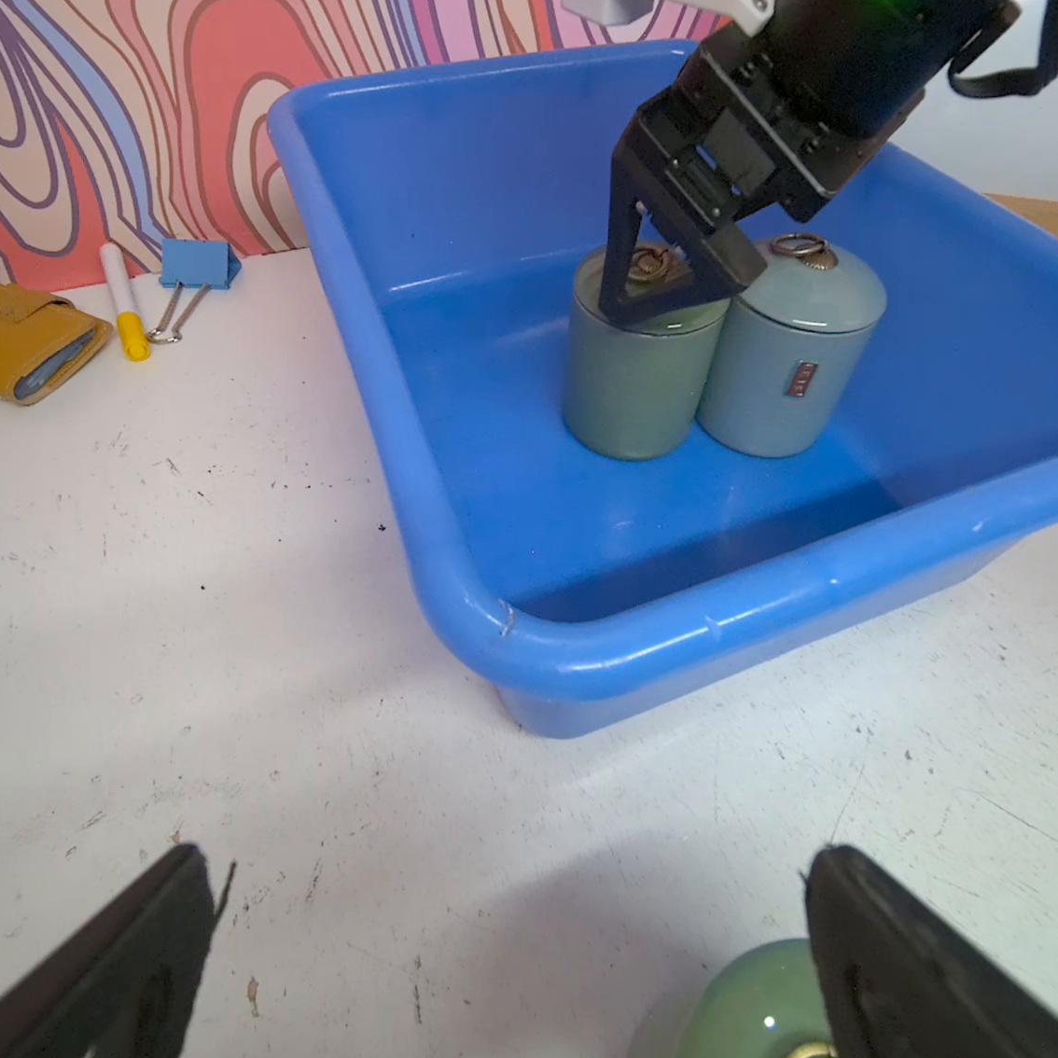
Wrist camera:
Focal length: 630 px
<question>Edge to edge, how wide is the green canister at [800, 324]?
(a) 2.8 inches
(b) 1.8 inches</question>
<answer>(a) 2.8 inches</answer>
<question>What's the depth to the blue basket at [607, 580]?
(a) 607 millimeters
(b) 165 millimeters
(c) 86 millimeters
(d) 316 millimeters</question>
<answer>(d) 316 millimeters</answer>
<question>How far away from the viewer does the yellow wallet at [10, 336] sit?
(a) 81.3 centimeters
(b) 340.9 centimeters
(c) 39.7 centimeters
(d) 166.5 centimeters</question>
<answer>(c) 39.7 centimeters</answer>
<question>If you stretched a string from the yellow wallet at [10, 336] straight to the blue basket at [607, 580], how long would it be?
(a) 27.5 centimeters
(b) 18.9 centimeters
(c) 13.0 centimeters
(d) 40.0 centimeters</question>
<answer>(d) 40.0 centimeters</answer>
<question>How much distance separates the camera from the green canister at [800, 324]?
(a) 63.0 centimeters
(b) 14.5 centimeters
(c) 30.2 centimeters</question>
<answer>(c) 30.2 centimeters</answer>
